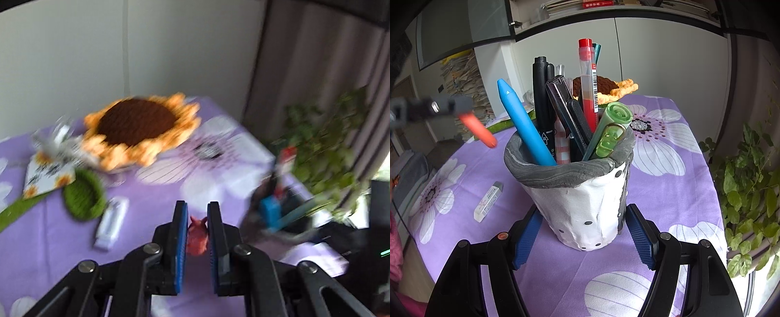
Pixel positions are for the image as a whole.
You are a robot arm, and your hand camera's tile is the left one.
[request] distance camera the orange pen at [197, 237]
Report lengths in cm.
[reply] Roughly 11.3 centimetres.
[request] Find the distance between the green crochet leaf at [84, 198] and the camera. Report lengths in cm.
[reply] Roughly 26.6 centimetres.
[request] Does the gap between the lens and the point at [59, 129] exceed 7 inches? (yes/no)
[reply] Yes.
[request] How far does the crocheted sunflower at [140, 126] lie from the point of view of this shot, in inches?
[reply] Roughly 12.2 inches.
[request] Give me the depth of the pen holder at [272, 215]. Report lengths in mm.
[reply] Roughly 164 millimetres.
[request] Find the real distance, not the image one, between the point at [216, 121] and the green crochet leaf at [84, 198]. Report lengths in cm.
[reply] Roughly 31.9 centimetres.
